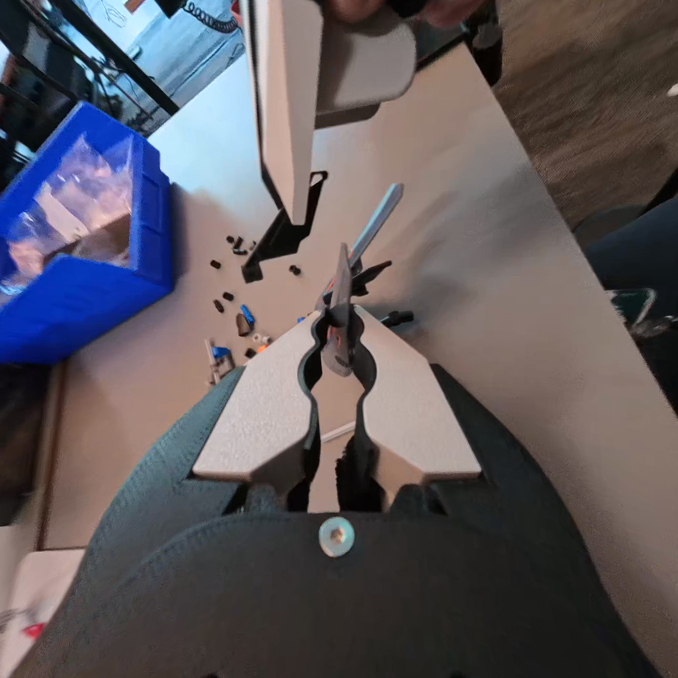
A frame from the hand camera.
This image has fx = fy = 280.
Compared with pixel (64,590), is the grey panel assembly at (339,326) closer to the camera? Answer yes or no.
yes

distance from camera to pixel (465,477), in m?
Approximately 0.062 meters.

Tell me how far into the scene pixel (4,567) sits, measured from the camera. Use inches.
Maybe 14.4 inches.

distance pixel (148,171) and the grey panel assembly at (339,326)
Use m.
It's about 0.365 meters.

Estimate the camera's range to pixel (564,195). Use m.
Estimated at 0.843 meters.

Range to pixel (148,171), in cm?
Depth: 34.1 centimeters.

